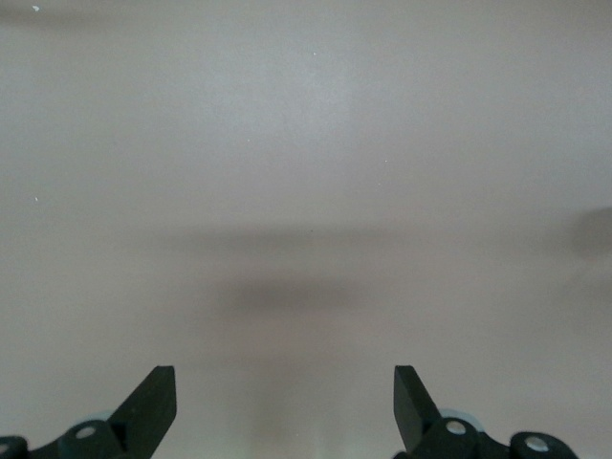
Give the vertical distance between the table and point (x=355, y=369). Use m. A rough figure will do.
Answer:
0.00
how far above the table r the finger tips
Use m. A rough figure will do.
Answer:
0.38
